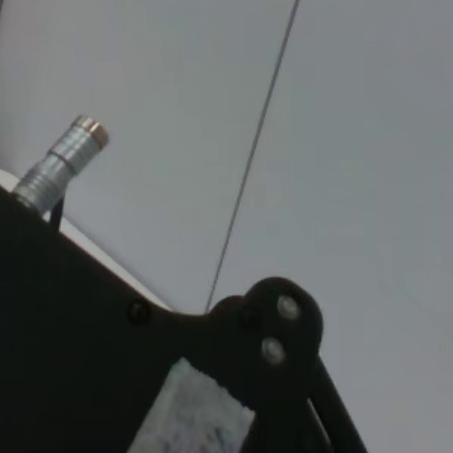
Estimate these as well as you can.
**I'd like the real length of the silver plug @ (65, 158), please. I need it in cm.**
About 2.2 cm.

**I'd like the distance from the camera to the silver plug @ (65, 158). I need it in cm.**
About 18.0 cm.

